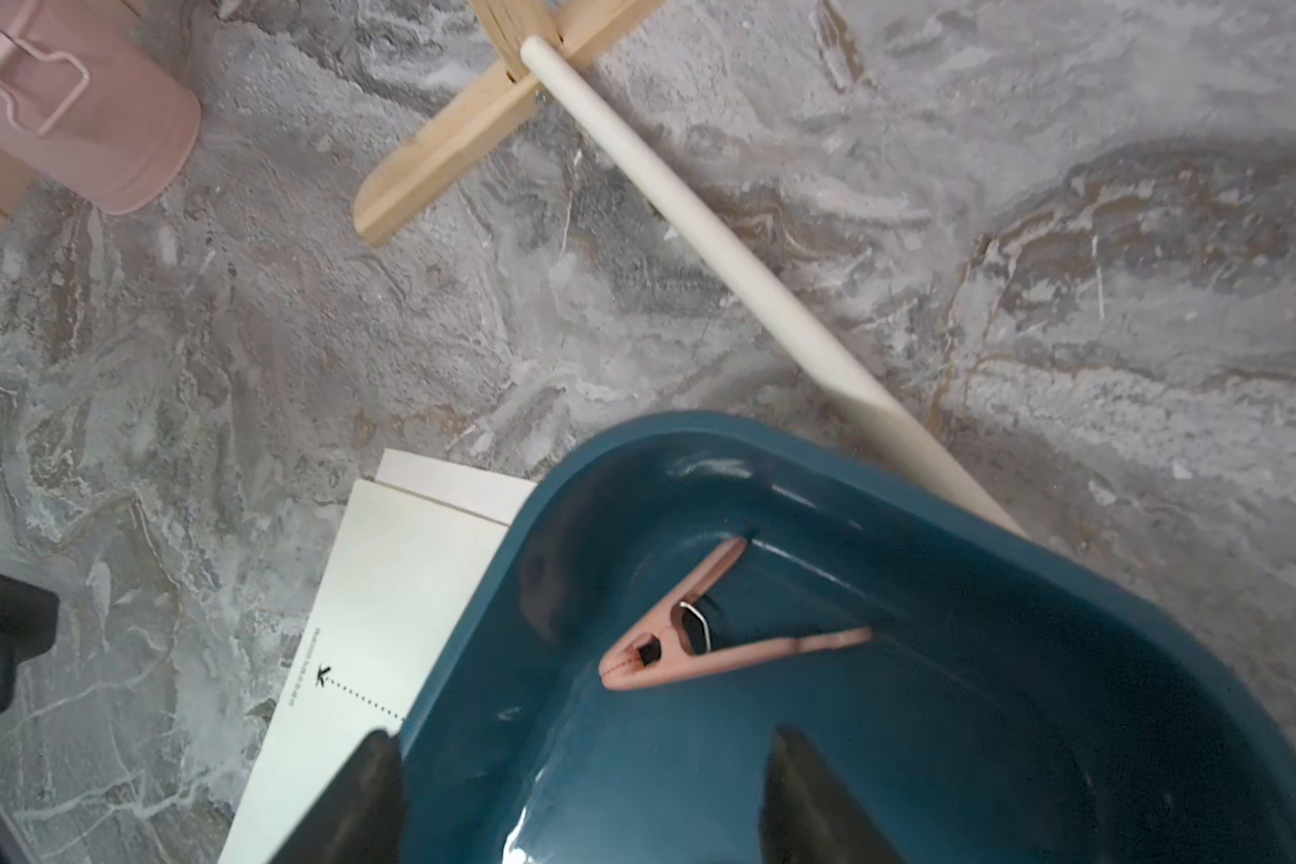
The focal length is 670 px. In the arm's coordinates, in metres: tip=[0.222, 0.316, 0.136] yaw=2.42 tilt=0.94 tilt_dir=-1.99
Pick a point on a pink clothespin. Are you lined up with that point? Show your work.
Pink clothespin: pixel (701, 636)
Going straight down, the gripper lands at: (743, 737)
Gap right in the picture ~ -0.010 m
Gap up in the picture ~ 0.026 m
Picture right, in the arm's axes = (cos(yaw), sin(yaw)) = (cos(2.42), sin(2.42)) = (-0.751, 0.661)
Picture up, in the arm's axes = (-sin(yaw), cos(yaw)) = (-0.661, -0.751)
Move = gap right * picture right + gap up * picture up = -0.010 * (-0.751, 0.661) + 0.026 * (-0.661, -0.751) = (-0.010, -0.026) m
Target = tip + move = (0.222, 0.316) + (-0.010, -0.026) = (0.212, 0.290) m
Length of the move = sqrt((-0.010)**2 + (-0.026)**2) = 0.028 m
Lined up (within 0.02 m)? 0.028 >= 0.02, so no
